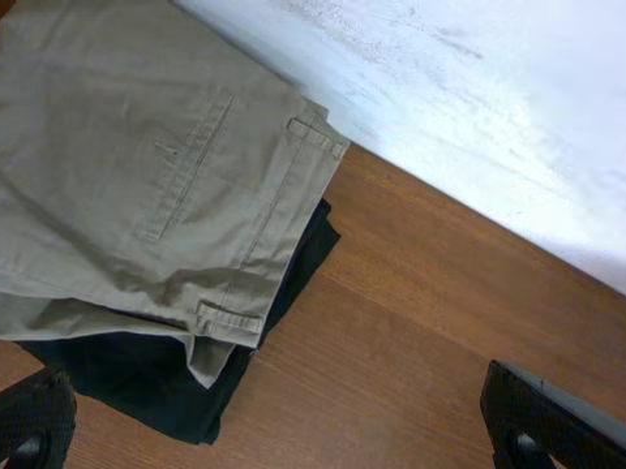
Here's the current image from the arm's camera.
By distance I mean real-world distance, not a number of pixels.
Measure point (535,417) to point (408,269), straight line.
38.4cm

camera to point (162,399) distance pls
32.5cm

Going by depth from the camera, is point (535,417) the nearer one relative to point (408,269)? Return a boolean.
True

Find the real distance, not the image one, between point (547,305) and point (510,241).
8.4cm

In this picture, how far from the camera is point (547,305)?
50.5cm

